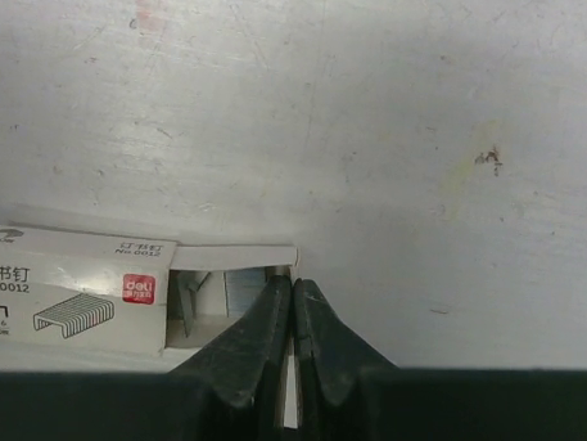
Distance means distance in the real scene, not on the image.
Operator: Pixel (x=197, y=417) from pixel (x=145, y=337), distance?
Robot: Straight line: 12.4 cm.
Operator: Please tell me the depth of pixel (x=157, y=126) as seen from the camera.
Robot: Roughly 14.0 cm.
Operator: How far is pixel (x=558, y=202) from me, looking through this camera?
Robot: I'd say 14.4 cm.
Operator: Tell me the distance from the viewpoint to pixel (x=53, y=7).
Robot: About 13.0 cm.
Operator: Guess how far pixel (x=145, y=337) is from the lens.
Robot: Pixel (x=145, y=337) sits about 15.5 cm away.
Operator: Is it pixel (x=197, y=417) or pixel (x=25, y=248) that's closer to the camera?
Robot: Pretty sure it's pixel (x=197, y=417).
Operator: the depth at pixel (x=391, y=171)?
Robot: About 14.2 cm.
